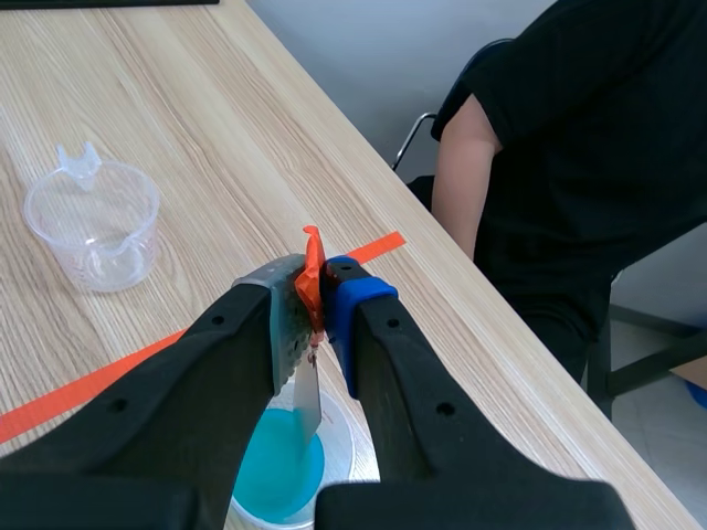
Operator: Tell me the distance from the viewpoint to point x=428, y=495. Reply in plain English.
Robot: Measured from the camera, point x=428, y=495 is 4.5 cm away.
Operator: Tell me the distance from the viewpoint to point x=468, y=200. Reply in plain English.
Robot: Measured from the camera, point x=468, y=200 is 63.8 cm away.
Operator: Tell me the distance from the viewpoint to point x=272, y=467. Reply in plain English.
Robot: Measured from the camera, point x=272, y=467 is 34.3 cm away.
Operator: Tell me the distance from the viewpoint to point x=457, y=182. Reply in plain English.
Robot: Measured from the camera, point x=457, y=182 is 63.2 cm away.
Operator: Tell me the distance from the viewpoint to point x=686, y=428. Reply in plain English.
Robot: Measured from the camera, point x=686, y=428 is 139.3 cm away.
